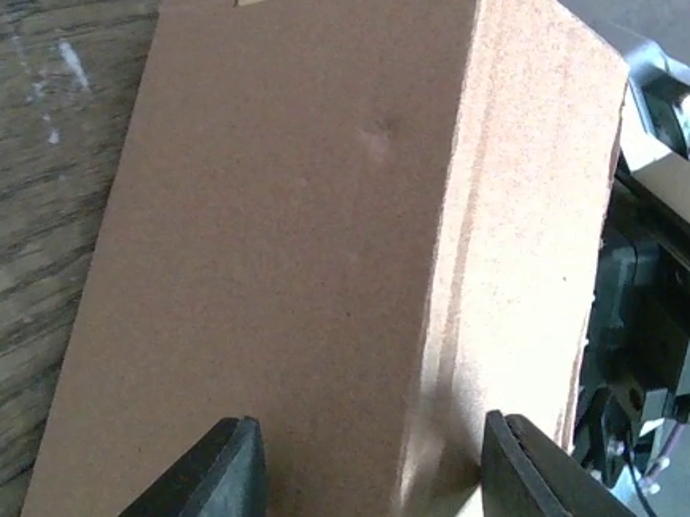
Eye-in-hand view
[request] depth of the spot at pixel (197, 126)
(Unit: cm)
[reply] ~13.0 centimeters
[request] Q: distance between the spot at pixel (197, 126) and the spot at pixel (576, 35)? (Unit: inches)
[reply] ~3.0 inches
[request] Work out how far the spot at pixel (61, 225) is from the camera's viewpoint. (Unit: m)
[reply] ~0.144 meters
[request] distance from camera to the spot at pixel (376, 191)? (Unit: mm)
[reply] ~97 millimeters
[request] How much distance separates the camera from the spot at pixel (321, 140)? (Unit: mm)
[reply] ~107 millimeters
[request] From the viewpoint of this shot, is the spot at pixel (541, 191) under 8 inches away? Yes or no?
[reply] Yes
